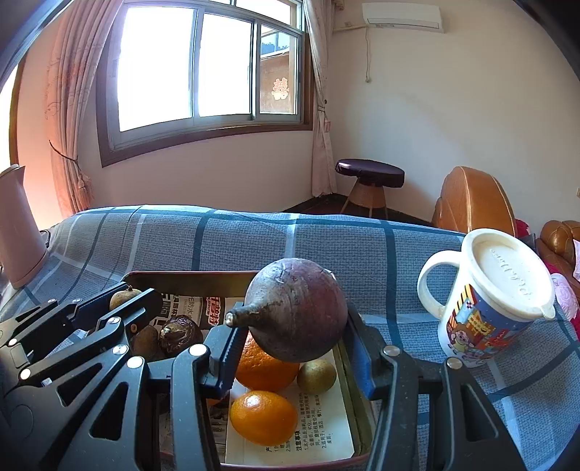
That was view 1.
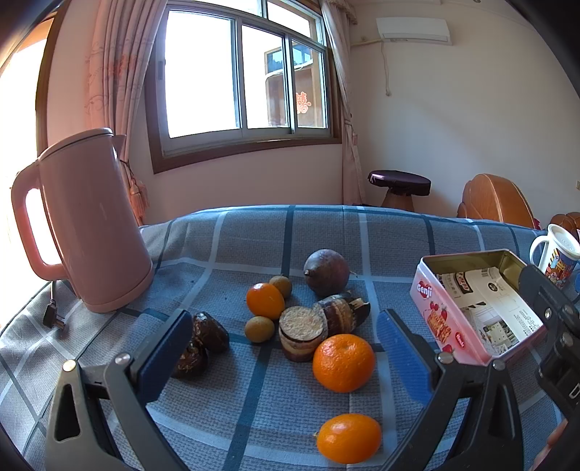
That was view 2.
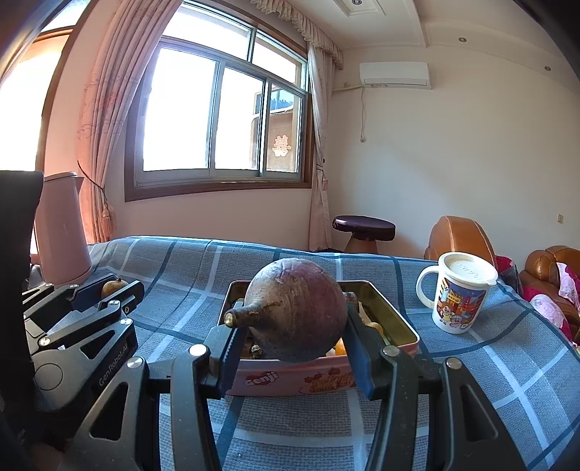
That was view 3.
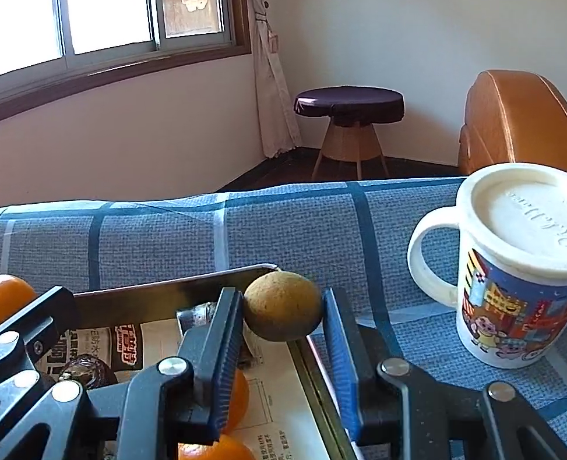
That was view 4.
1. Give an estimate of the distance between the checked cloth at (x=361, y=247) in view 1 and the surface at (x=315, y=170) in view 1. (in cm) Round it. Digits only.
212
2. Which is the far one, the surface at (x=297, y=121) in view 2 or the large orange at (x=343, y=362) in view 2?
surface at (x=297, y=121) in view 2
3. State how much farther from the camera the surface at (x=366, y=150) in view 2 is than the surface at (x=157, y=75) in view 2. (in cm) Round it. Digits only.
153
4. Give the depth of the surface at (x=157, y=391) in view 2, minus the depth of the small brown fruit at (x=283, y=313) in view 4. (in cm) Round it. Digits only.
-5
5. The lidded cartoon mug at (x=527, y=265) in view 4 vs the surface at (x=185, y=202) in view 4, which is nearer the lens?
lidded cartoon mug at (x=527, y=265) in view 4
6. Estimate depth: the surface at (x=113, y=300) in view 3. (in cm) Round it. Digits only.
11
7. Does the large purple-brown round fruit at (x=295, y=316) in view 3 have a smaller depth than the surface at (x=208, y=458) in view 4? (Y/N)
Y
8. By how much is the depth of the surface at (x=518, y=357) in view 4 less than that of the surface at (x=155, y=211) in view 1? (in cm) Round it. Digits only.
10
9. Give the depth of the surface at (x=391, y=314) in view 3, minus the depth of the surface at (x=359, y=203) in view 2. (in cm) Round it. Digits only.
-209
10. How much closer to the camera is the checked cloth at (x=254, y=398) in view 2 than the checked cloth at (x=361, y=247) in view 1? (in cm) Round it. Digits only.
8
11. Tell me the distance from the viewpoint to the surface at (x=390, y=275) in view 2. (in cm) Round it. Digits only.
26
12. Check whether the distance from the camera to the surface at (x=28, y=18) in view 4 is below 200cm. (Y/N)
Y
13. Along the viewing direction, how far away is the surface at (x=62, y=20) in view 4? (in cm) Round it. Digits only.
102
